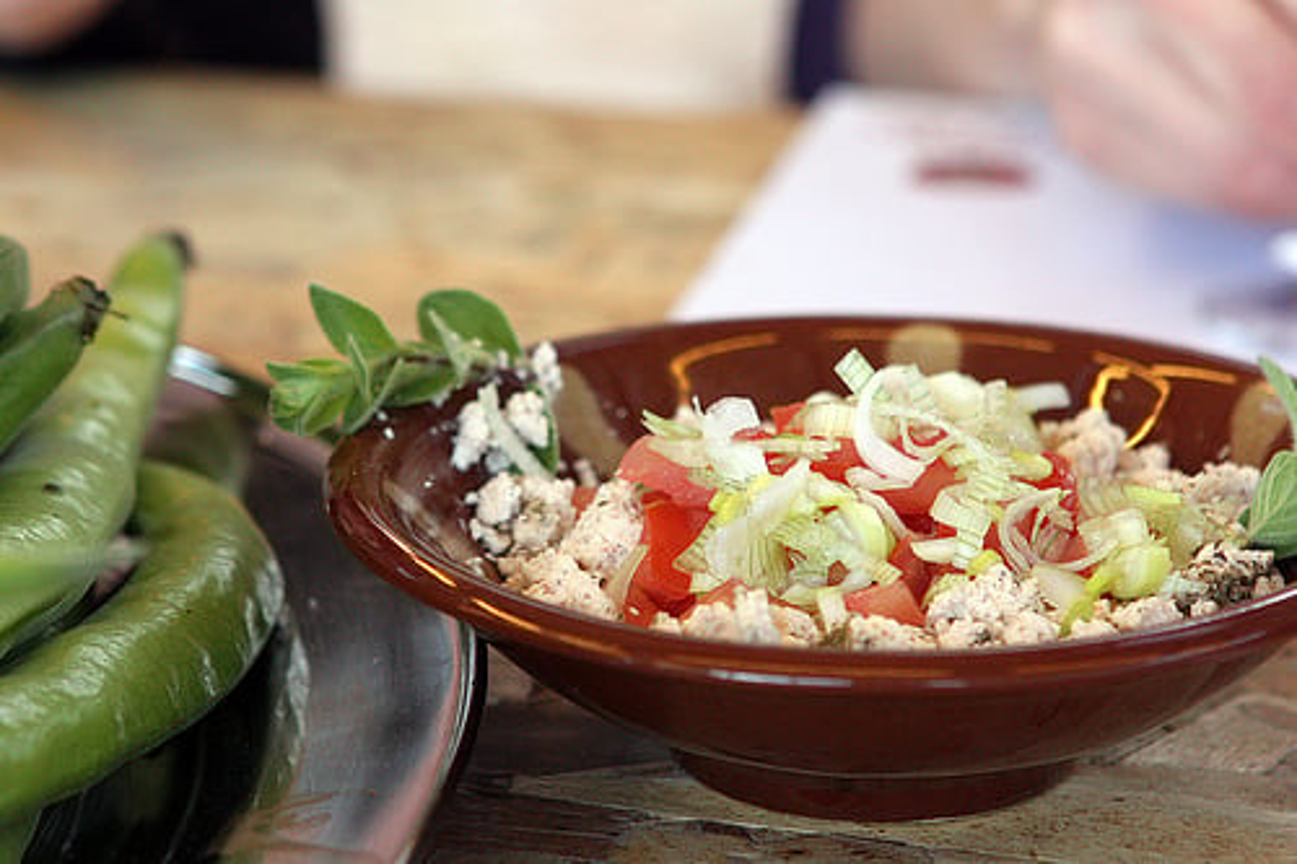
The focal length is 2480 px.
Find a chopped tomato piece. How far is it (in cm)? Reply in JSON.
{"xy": [667, 551], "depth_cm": 39.6}
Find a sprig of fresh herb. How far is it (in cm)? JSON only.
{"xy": [390, 359], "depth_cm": 43.1}
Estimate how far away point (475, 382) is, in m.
0.439
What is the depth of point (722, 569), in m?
0.383
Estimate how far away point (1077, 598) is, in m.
0.380
